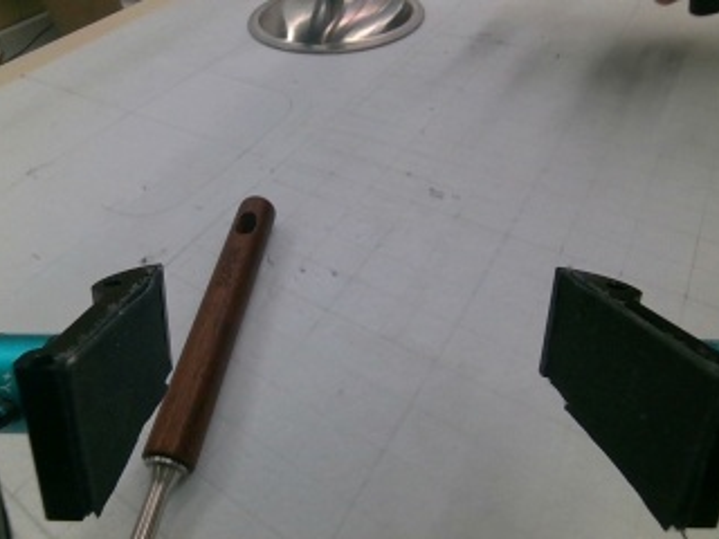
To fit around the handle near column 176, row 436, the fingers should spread 0.016 metres.
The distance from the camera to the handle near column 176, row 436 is 0.153 metres.
